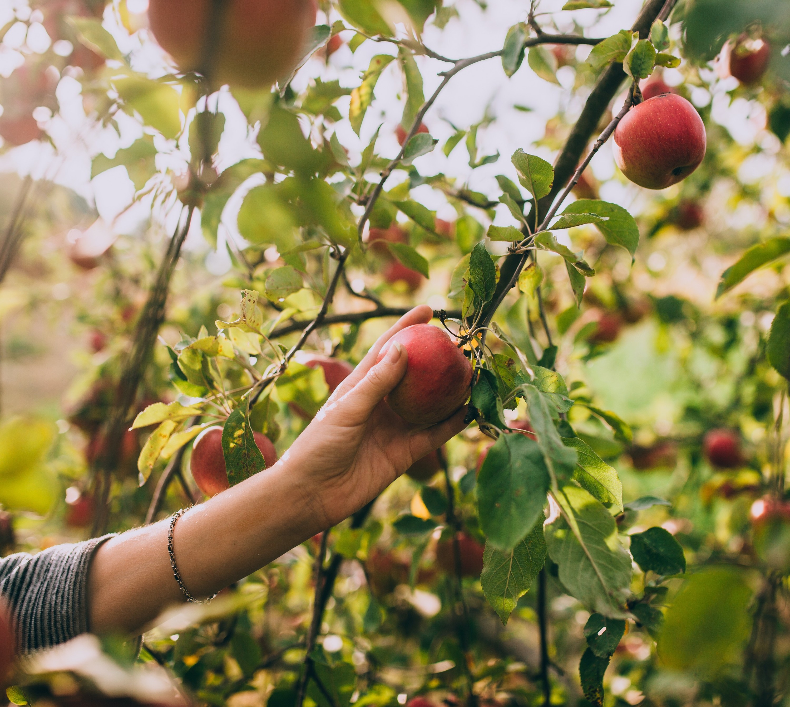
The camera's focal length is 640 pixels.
**Question:** depth from camera for the silver chain bracelet
(Unit: mm)
**Answer:** around 456 mm

**Question:** I need to know if the ripe red apple @ (429,376) is closer than 1100 mm to the camera. Reply YES or NO.
**Answer:** YES

**Question:** Does the surface at (159,24) or the green leaf @ (589,553) sit farther from the camera?
**Answer:** the green leaf @ (589,553)

**Question:** Under 400 mm from the camera, the surface at (208,451)? Reply YES or NO.
**Answer:** NO

**Question:** need distance the green leaf @ (589,553) to the silver chain bracelet @ (174,565)
(Unit: mm)
**Answer:** around 284 mm

**Question:** what depth is the surface at (406,439) at
(Unit: mm)
**Answer:** around 518 mm

**Question:** How far away does the surface at (381,436) sit from the point where this was shot? (Unit: mm)
**Answer:** around 522 mm

